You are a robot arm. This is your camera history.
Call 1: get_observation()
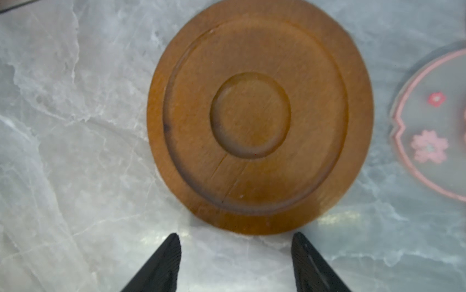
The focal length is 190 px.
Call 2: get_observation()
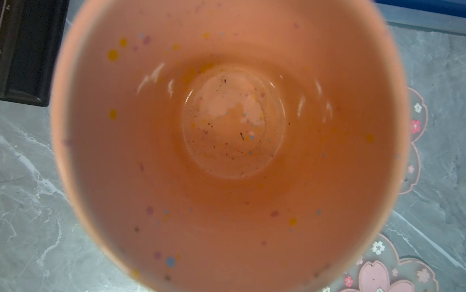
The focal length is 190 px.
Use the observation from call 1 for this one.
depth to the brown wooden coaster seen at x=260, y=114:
0.09m
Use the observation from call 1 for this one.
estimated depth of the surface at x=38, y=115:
0.12m
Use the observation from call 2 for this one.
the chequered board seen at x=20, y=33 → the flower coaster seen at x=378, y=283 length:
0.41m
